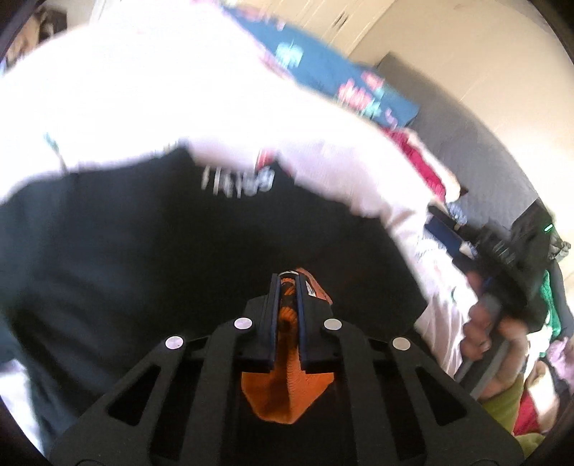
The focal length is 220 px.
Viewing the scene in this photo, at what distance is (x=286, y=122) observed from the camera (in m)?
0.42

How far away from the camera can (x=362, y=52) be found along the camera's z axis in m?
1.95

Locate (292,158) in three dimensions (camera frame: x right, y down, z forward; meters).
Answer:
(0.008, -0.113, 0.348)

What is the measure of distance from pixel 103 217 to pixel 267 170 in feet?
0.64

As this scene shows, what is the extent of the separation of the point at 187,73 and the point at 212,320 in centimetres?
46.1

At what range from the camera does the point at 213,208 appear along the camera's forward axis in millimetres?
200

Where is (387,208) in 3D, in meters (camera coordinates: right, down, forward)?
(0.212, -0.042, 0.432)

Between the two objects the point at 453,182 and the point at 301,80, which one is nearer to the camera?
the point at 301,80

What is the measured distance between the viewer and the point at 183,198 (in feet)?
0.61

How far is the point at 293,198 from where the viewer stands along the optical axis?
0.27 metres

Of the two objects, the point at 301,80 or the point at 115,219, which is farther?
the point at 301,80

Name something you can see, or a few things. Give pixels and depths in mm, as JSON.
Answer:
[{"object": "pink strawberry-print sheet", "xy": [144, 90], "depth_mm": 247}, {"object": "black garment", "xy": [144, 251], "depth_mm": 138}]

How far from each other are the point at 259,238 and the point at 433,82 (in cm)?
197.5

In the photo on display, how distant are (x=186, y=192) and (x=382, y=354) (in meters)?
0.20

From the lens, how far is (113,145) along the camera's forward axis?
0.579 feet

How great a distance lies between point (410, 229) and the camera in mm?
432

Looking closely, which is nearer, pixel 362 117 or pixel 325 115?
pixel 325 115

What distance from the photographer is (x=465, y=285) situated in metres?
0.46
